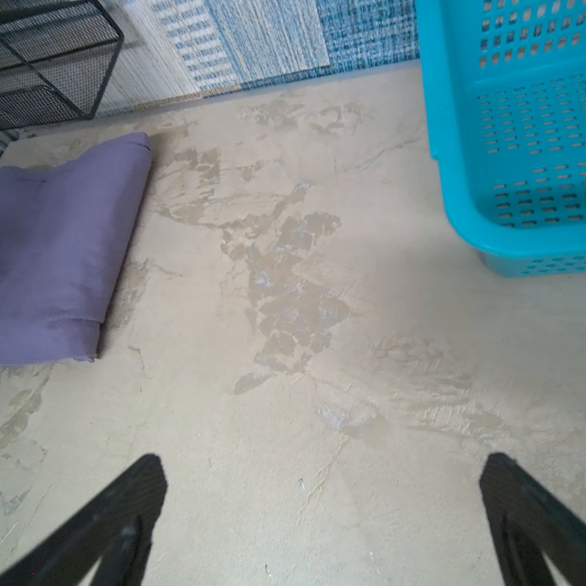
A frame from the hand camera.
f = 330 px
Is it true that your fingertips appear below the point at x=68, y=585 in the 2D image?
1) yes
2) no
2
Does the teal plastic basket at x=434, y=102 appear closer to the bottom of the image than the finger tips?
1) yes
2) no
2
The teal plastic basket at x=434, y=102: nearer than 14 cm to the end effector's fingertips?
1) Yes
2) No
2
